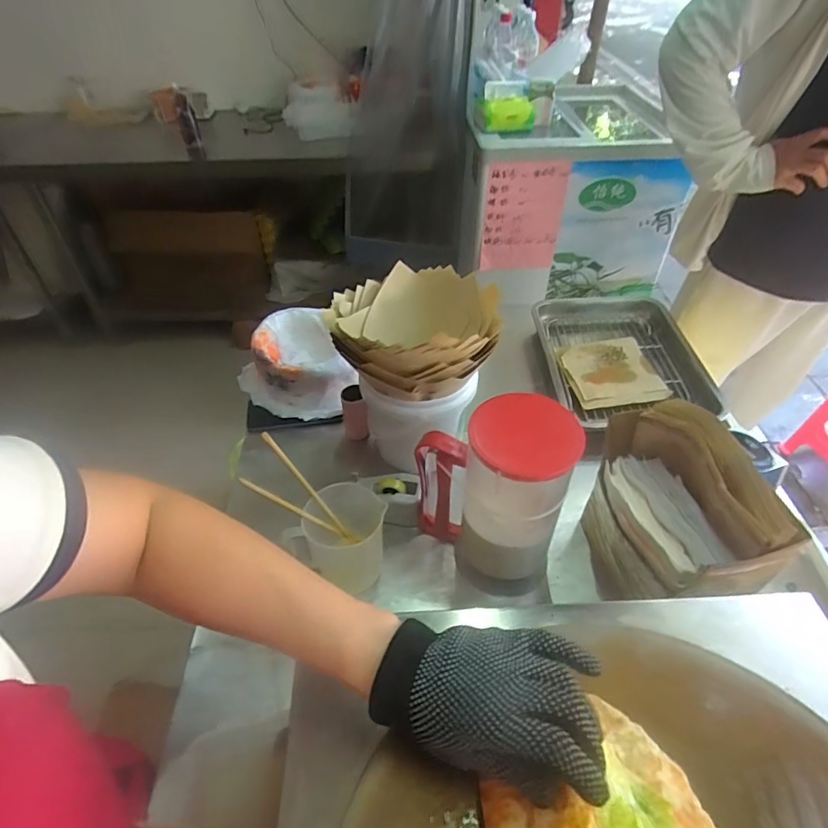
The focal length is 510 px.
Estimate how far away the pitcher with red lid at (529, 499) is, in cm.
59.8
